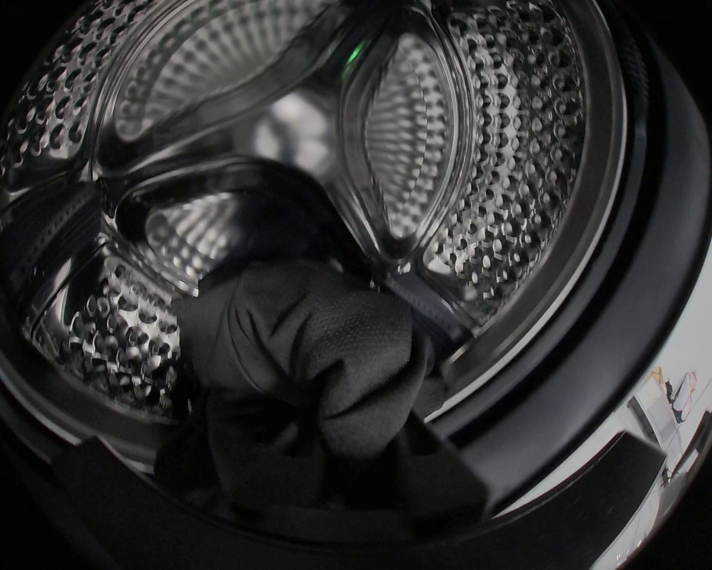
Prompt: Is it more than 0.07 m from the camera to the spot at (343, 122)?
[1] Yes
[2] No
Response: 1

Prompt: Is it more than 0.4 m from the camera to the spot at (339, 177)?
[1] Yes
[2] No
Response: 2

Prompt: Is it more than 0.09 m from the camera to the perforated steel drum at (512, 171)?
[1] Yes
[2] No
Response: 1

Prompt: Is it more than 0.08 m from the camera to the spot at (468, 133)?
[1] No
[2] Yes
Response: 2

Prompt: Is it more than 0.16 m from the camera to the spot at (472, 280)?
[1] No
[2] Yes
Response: 2

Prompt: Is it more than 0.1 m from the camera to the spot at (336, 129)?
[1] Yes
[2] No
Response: 1

